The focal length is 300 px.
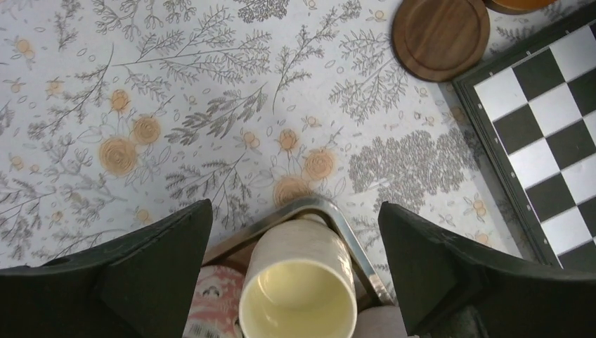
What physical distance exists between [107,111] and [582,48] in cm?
44.4

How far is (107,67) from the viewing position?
29.6 cm

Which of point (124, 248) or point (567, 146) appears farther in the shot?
point (567, 146)

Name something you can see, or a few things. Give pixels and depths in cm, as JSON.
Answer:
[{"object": "cream-yellow cup", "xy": [299, 289], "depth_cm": 29.9}, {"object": "tray", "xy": [353, 243], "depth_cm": 30.2}]

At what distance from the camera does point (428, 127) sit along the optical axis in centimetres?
29.4

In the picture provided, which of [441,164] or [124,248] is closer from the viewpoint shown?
[124,248]

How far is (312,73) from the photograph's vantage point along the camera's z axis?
29.1 centimetres

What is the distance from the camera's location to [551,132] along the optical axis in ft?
0.888

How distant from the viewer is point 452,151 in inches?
11.65

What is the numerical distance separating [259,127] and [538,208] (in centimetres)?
27.5

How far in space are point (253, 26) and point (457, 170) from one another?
0.799 ft

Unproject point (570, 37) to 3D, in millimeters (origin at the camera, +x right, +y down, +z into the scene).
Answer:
(236, -117, 261)

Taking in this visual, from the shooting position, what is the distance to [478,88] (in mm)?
269

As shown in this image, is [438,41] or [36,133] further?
[36,133]

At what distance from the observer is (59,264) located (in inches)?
2.81

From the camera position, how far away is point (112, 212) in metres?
0.314

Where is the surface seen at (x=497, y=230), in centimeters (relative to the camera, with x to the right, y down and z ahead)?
(20.1, 5.9, 30.4)

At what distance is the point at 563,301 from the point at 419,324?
2.42 inches
